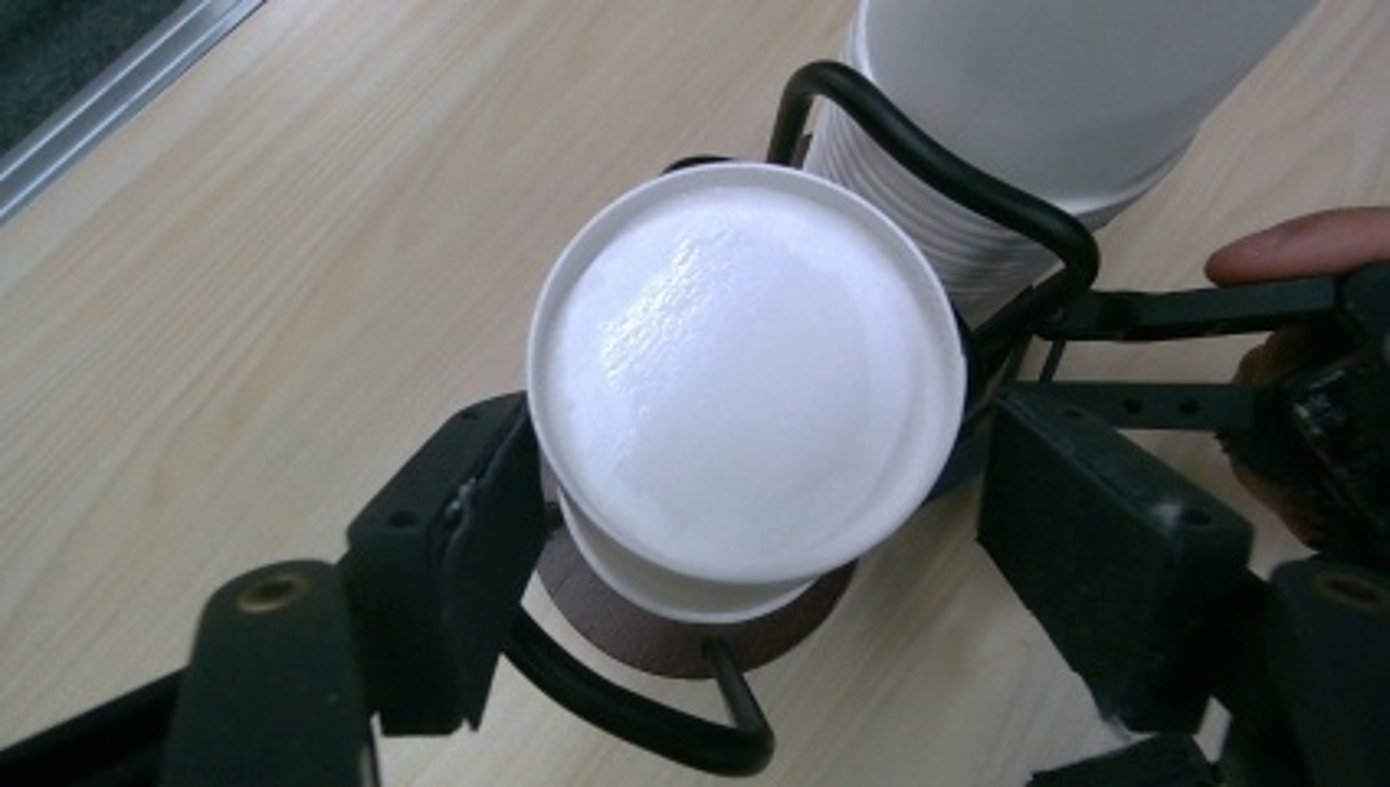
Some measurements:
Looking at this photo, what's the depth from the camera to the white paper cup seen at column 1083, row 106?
About 117 mm
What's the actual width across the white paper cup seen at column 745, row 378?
About 58 mm
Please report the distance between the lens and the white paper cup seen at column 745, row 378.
About 98 mm
